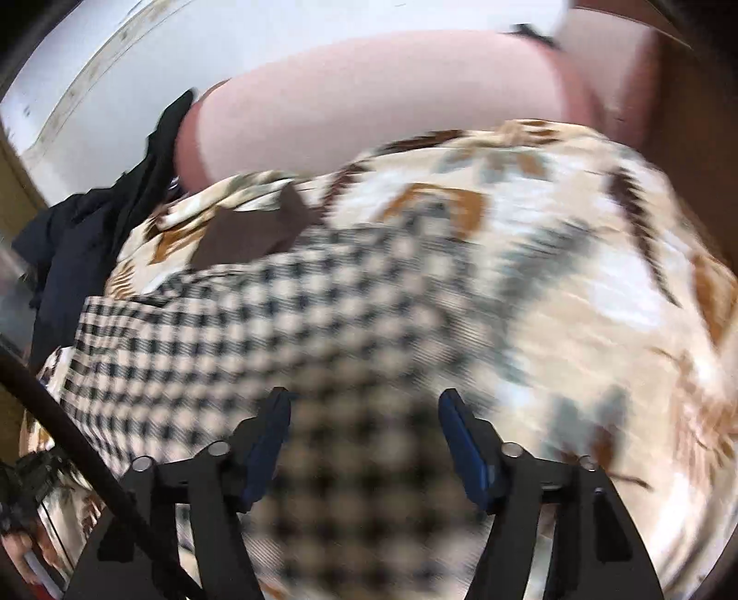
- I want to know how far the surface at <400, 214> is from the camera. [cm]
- 24.9 centimetres
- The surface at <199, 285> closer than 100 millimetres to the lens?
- no
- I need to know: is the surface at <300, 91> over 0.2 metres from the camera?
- yes
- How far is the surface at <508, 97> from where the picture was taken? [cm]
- 29.7 centimetres
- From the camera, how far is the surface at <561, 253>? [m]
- 0.211 metres
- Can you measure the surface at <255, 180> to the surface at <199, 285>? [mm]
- 229 millimetres
